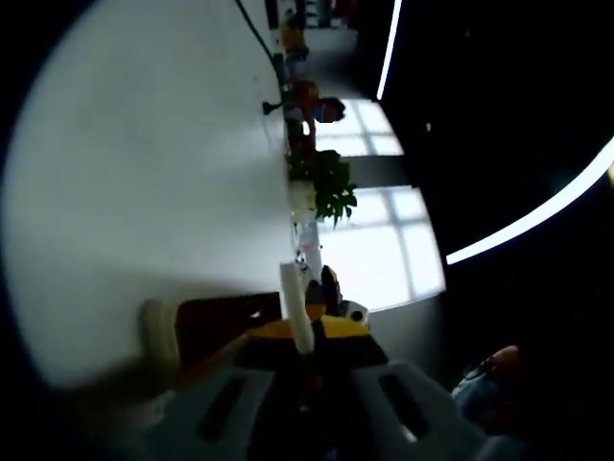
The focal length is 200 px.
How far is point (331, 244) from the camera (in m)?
2.651
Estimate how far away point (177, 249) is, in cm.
10.0
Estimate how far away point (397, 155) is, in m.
3.155
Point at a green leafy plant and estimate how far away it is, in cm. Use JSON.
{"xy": [322, 167], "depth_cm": 104.5}
